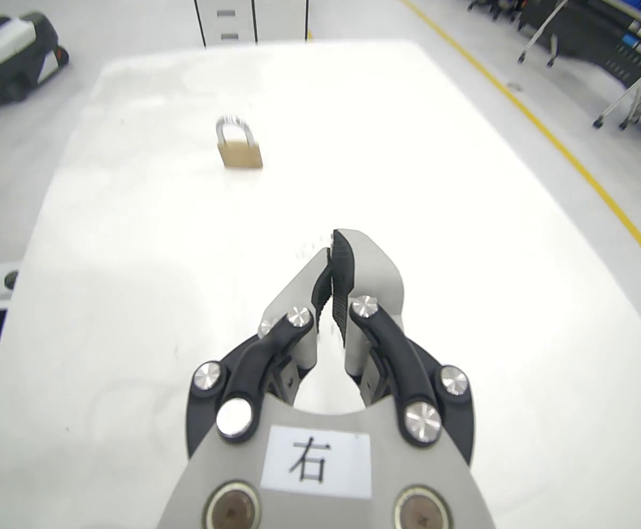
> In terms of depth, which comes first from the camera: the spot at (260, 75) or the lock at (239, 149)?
the lock at (239, 149)
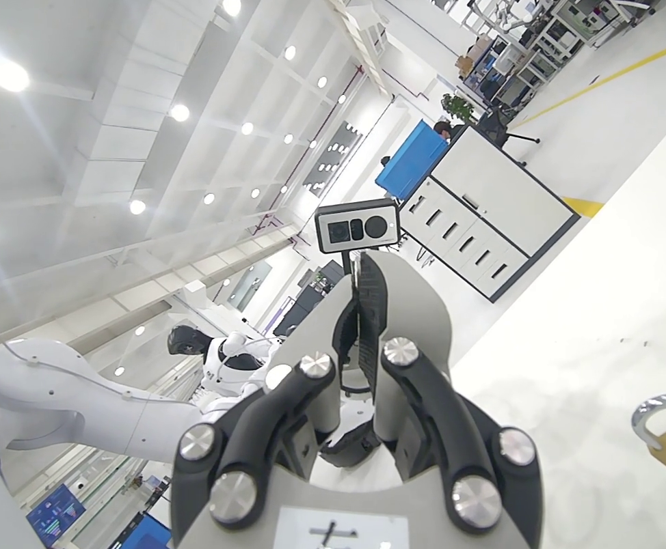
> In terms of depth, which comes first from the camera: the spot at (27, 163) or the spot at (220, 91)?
the spot at (27, 163)
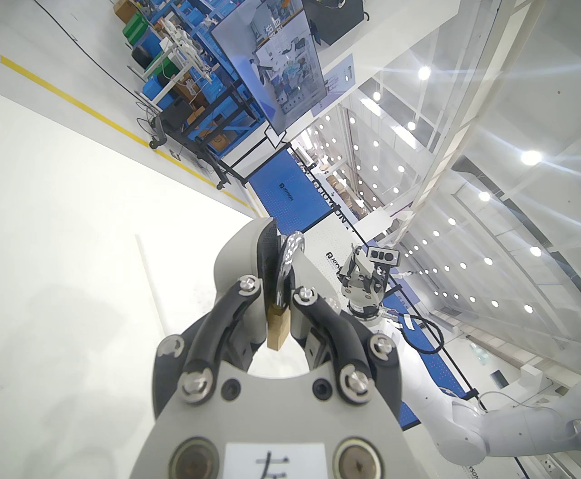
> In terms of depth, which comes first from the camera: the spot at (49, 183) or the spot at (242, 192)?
the spot at (49, 183)
